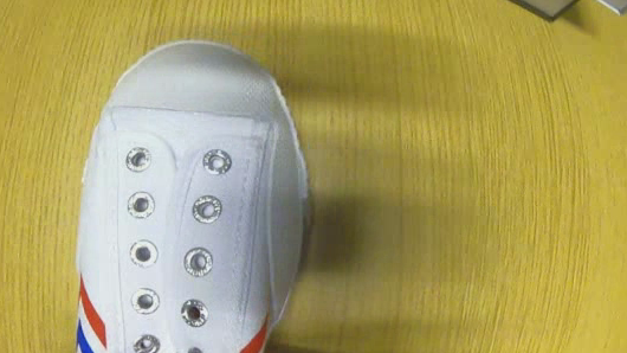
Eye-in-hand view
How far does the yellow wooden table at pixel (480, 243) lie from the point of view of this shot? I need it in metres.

About 0.182m

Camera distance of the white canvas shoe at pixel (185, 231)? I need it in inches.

About 4.6in

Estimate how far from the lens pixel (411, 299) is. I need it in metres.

About 0.174m

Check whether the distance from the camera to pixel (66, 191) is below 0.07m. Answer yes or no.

No

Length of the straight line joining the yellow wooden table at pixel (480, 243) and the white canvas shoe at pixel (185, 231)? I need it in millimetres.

About 143mm

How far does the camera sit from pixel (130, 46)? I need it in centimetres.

About 18.2cm

